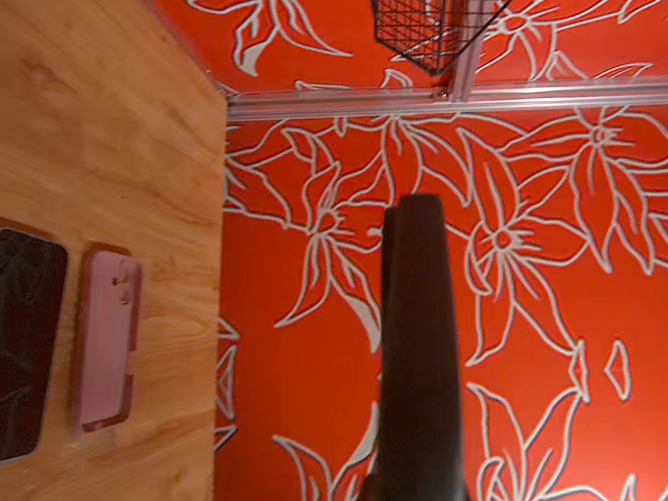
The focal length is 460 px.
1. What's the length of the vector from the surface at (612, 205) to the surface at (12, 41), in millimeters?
791
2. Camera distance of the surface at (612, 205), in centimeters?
72.1
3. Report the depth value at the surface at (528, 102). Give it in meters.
0.761
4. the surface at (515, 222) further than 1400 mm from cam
No
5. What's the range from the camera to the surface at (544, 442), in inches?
27.3
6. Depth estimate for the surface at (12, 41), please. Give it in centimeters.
37.9
